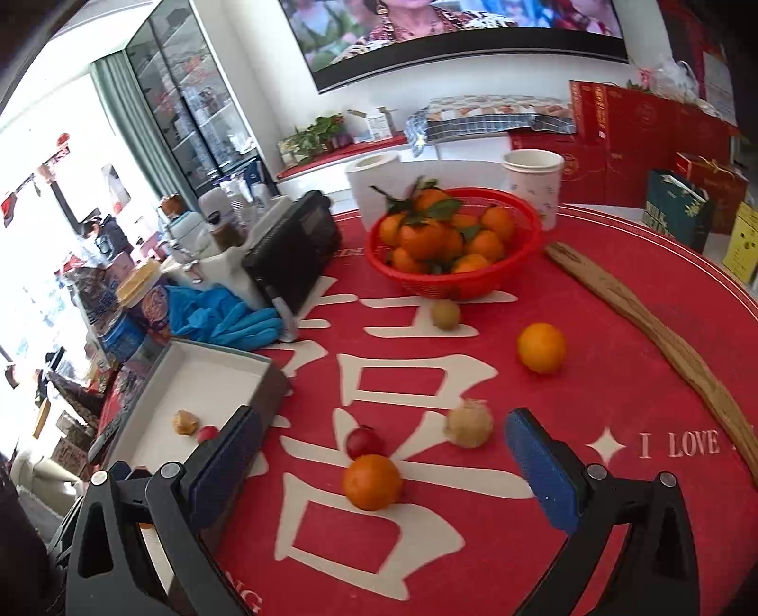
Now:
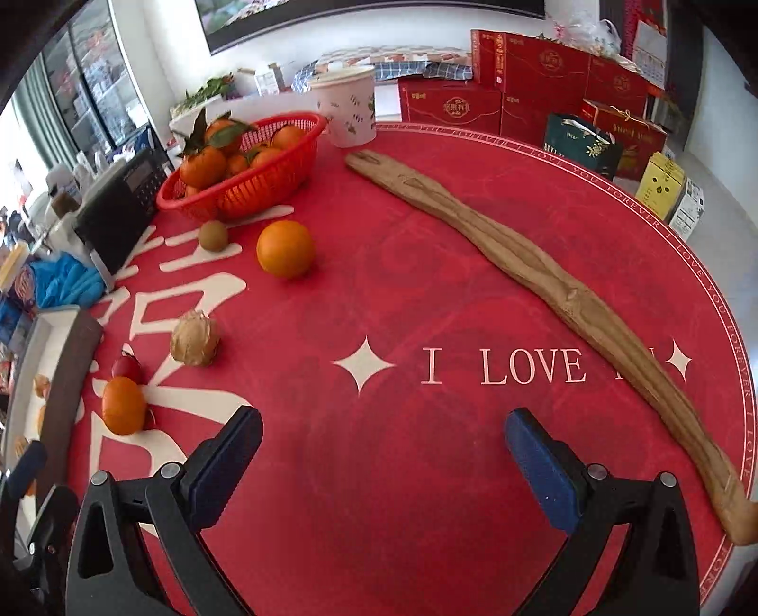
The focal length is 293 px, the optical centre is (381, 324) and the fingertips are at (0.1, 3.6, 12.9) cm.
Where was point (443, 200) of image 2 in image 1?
[640, 311]
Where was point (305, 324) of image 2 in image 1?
[561, 414]
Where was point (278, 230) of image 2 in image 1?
[543, 333]
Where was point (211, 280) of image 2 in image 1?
[450, 360]
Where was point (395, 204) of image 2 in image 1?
[602, 307]
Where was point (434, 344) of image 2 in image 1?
[647, 430]
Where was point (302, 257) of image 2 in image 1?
[561, 358]
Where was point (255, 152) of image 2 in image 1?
[475, 232]
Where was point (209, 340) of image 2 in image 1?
[491, 427]
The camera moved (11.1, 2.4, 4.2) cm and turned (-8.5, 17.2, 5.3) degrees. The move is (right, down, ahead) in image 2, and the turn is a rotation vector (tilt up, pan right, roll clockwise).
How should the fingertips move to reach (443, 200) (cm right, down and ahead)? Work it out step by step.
Same point in image 1: (640, 311)
Lens distortion: too large to triangulate
Estimated depth ≈ 18.4 cm
Right of the camera ≈ 4.2 cm
Down from the camera ≈ -8.5 cm
Offset = (right, down, depth) - fingertips = (4.2, -8.5, 18.4) - (0.1, 3.6, 12.9) = (4.1, -12.1, 5.5) cm
Between the fingers? no
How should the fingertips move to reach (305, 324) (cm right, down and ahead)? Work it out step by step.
Same point in image 1: (561, 414)
Lens distortion: too large to triangulate
Estimated depth ≈ 15.4 cm
Right of the camera = (x - centre x) · depth / focal length = (305 - 381) · 15.4 / 293 = -4.0 cm
Down from the camera = (y - centre y) · depth / focal length = (324 - 324) · 15.4 / 293 = 0.0 cm
Offset = (right, down, depth) - fingertips = (-4.0, 0.0, 15.4) - (0.1, 3.6, 12.9) = (-4.1, -3.6, 2.5) cm
Between the fingers? no
